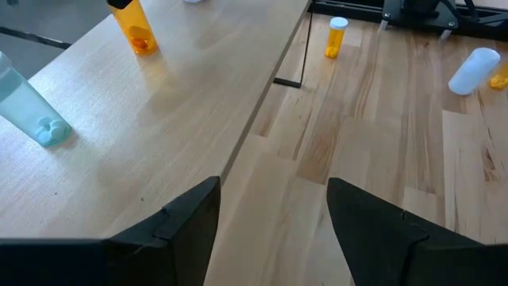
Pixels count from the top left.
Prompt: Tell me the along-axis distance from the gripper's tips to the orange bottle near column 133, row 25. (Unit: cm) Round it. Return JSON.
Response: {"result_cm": 14}

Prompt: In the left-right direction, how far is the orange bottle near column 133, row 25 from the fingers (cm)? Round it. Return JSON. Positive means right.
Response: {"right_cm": -11}

